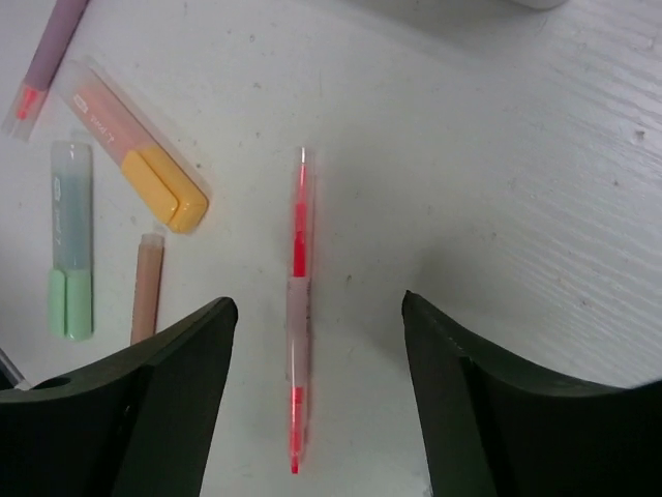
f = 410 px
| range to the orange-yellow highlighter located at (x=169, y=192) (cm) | 18.7 |
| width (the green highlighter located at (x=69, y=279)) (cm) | 2.1 |
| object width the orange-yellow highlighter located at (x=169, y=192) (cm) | 2.1 |
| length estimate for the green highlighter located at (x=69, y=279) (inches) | 4.5 |
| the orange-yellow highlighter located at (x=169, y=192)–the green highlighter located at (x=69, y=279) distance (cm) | 10.0 |
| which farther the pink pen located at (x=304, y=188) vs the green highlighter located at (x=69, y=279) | green highlighter |
